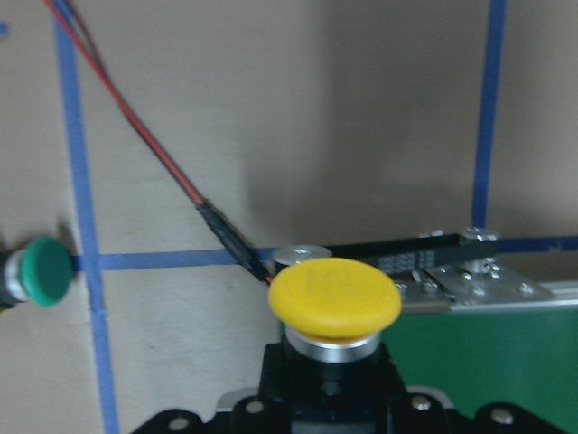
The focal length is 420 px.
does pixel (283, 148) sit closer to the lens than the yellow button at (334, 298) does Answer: No.
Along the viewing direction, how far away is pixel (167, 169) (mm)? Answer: Somewhere near 244 mm.
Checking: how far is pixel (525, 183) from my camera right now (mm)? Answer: 261 mm from the camera.
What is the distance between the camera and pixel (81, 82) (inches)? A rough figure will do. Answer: Depth: 9 in.
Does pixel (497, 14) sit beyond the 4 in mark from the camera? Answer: Yes.
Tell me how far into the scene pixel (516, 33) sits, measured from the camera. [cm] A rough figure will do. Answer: 24 cm from the camera.
